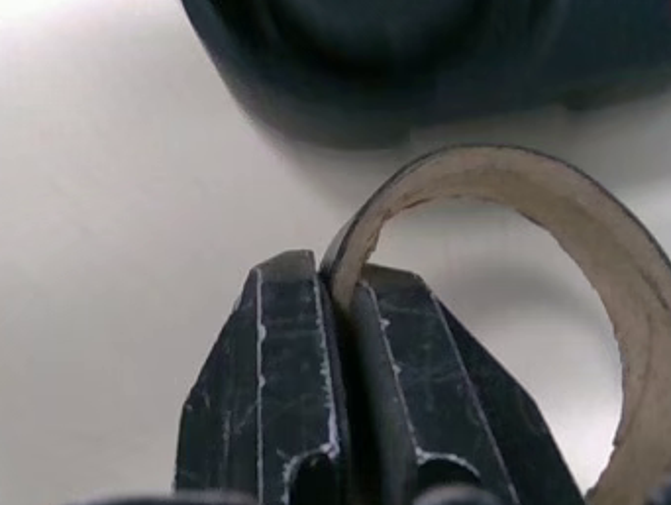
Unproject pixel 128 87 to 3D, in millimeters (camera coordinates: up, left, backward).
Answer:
(30, 37, -138)

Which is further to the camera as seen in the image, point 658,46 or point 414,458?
point 658,46

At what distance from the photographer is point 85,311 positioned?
0.423ft

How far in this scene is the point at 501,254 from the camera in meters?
0.121

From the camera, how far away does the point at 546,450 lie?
7.0 centimetres

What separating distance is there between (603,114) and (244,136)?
5.9 centimetres

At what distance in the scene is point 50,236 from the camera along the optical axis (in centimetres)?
13.2

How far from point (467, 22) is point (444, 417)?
0.222 feet

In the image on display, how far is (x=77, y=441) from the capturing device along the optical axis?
4.86 inches

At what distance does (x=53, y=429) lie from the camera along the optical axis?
12.4 centimetres

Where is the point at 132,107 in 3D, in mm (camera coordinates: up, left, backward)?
(26, 36, -137)

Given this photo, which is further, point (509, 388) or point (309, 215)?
point (309, 215)

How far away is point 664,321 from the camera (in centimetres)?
11.7

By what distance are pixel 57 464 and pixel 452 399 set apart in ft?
0.259

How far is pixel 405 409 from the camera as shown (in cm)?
6.8

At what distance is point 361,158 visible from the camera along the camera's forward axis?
5.13 inches

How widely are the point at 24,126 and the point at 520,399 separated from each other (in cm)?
10.2

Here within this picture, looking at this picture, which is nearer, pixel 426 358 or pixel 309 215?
pixel 426 358

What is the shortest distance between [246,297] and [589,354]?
0.168 feet

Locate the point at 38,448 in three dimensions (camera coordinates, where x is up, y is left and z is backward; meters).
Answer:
(-0.032, 0.048, -0.123)

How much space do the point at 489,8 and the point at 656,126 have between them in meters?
0.034
